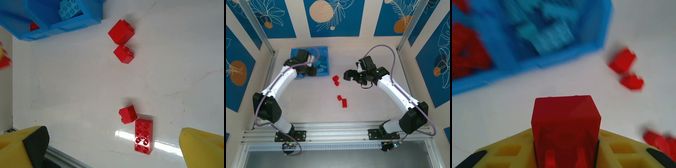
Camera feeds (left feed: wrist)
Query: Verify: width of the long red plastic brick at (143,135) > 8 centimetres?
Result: No
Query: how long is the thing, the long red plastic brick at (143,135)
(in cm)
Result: Approx. 6.5 centimetres
